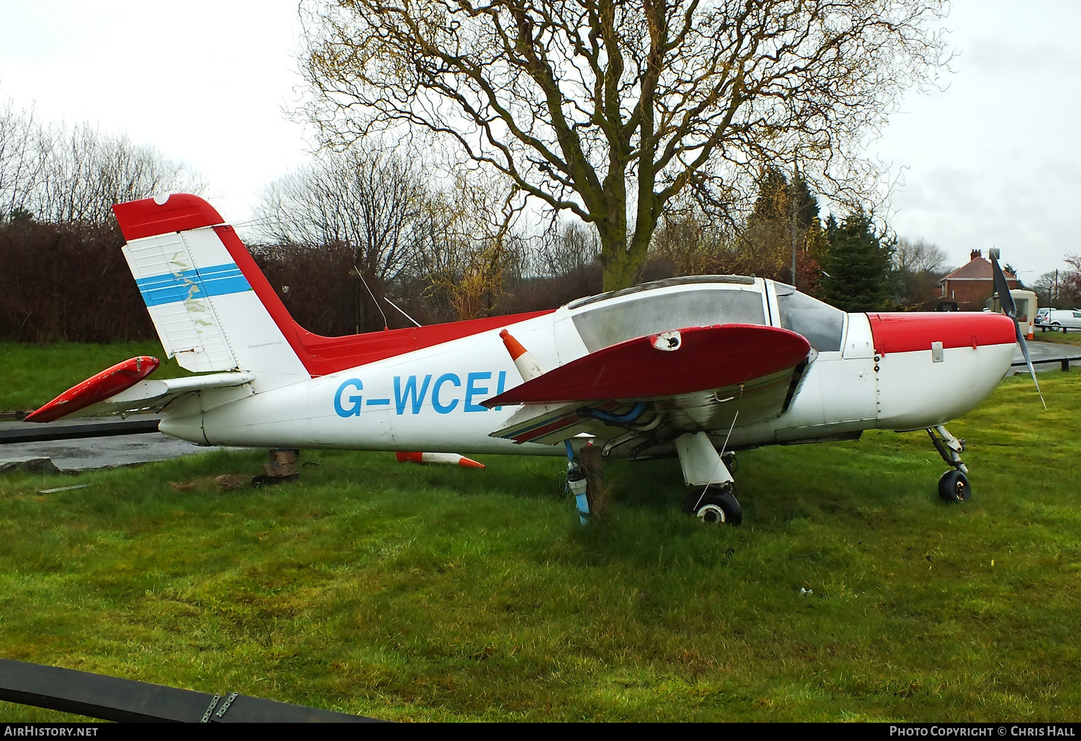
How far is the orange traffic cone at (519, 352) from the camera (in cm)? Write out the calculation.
Edges: (499, 333), (541, 375)
Physical size ~ 36.5 cm
Size in pixels = sqrt((541 - 499)**2 + (375 - 333)**2) = 59 px
Focal length ~ 730 px
Distance from the camera = focal length * physical size / size in pixels = 730 * 36.5 / 59 = 451.6 cm
